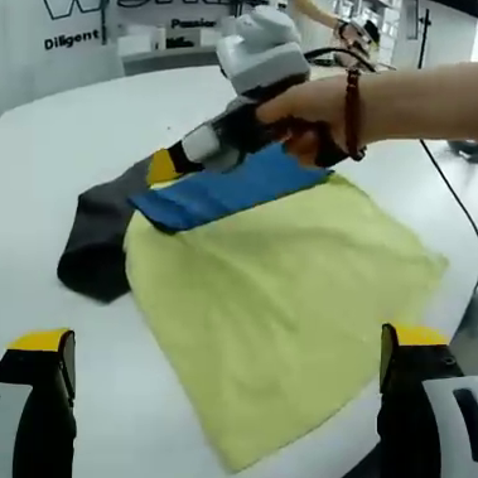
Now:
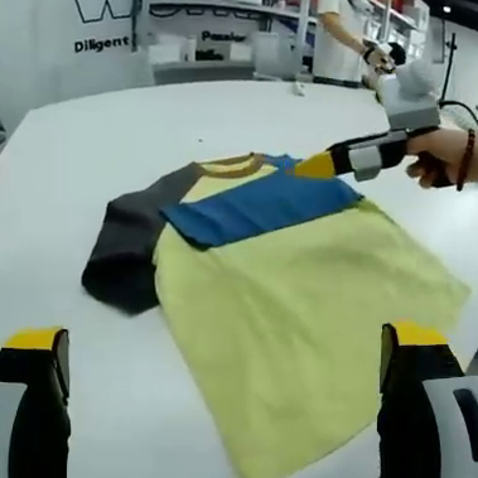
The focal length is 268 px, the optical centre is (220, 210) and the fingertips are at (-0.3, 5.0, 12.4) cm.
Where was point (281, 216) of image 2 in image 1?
[249, 195]
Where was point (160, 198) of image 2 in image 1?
[129, 187]
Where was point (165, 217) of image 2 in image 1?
[134, 205]
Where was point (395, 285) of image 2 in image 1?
[370, 260]
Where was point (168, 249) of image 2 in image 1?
[138, 236]
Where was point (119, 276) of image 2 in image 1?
[93, 267]
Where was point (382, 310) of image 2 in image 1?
[358, 286]
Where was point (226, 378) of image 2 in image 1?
[201, 360]
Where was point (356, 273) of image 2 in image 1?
[328, 249]
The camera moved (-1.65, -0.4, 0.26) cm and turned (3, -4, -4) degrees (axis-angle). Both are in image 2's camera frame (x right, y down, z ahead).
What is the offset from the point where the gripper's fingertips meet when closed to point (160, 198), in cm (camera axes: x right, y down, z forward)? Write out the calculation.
In image 1: (129, 187)
Lens distortion: small
With the camera's turn undone = (129, 187) rotated by (-3, 4, 4) degrees = (151, 196)
Parallax in x = 151 - 160 = -9 px, too small to triangulate
Depth by eye ≈ 36.4 cm
Right of the camera ≈ -8.3 cm
Down from the camera ≈ -1.6 cm
Offset = (right, down, depth) - fingertips = (-8.3, -1.6, 36.4) - (-0.3, 5.0, 12.4) = (-8.0, -6.6, 24.0) cm
Would closing now pinch that exact spot? no
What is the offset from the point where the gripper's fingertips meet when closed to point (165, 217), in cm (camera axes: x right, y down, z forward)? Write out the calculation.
In image 1: (134, 205)
Lens distortion: too large to triangulate
Depth by eye ≈ 33.1 cm
Right of the camera = (x - centre x) × depth / focal length = (165 - 220) × 33.1 / 268 = -6.8 cm
Down from the camera = (y - centre y) × depth / focal length = (217 - 210) × 33.1 / 268 = 0.9 cm
Offset = (right, down, depth) - fingertips = (-6.8, 0.9, 33.1) - (-0.3, 5.0, 12.4) = (-6.5, -4.1, 20.7) cm
Would closing now pinch that exact spot? no
